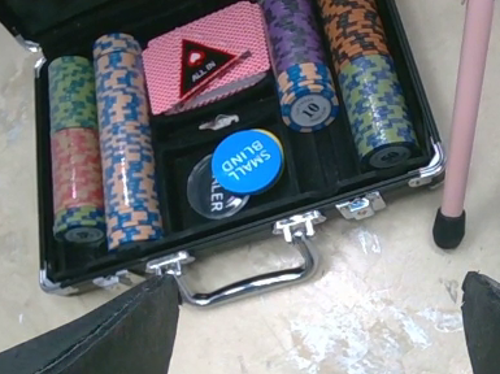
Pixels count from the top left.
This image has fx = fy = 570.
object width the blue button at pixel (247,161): 50 millimeters
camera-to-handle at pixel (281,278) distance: 382 millimeters
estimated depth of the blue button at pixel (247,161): 399 millimeters
